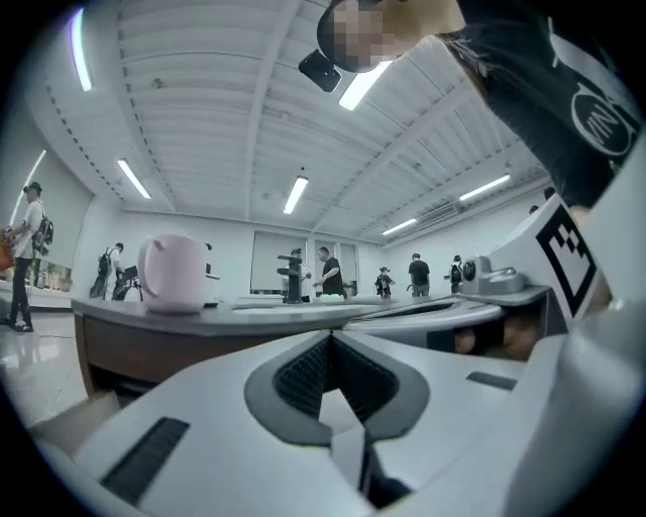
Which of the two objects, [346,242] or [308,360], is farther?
[346,242]

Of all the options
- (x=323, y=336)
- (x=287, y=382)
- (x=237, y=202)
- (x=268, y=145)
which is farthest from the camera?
(x=237, y=202)

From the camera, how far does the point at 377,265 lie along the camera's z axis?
193.45 inches

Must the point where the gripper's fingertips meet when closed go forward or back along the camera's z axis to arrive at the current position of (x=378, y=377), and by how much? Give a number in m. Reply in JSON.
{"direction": "back", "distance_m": 0.047}

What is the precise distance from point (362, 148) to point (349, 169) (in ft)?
1.63

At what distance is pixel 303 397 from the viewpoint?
7.0 centimetres

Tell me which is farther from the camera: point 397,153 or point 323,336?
point 397,153

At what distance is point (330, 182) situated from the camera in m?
2.94

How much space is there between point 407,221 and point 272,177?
370.7 cm

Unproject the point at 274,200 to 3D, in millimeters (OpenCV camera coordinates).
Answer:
(-1136, -1316, 3226)

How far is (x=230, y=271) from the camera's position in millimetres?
3354

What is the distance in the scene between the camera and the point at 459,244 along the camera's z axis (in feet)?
11.16

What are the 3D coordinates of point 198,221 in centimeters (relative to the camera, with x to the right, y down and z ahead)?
(-315.7, -93.0, 313.5)

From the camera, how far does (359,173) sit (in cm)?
275.3

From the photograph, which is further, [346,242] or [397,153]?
[346,242]

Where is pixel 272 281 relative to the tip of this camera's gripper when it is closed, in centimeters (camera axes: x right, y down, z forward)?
(-138.5, 54.0, 375.7)

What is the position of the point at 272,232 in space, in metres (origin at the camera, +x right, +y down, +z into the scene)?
(-1.487, -0.738, 4.167)

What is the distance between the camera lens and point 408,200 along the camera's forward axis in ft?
12.51

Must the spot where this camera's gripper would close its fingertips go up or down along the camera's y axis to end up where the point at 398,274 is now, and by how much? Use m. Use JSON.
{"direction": "down", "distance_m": 0.439}

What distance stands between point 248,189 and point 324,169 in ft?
4.90

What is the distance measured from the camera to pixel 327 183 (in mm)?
2960

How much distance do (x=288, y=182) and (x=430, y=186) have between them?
11.238 feet

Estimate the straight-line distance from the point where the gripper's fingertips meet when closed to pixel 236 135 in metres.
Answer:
2.53

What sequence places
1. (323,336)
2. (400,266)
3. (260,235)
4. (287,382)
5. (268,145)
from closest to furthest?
(287,382)
(323,336)
(268,145)
(260,235)
(400,266)

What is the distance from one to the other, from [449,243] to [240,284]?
569.2 cm

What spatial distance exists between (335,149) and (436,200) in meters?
2.89

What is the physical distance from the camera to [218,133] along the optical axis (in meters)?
1.43
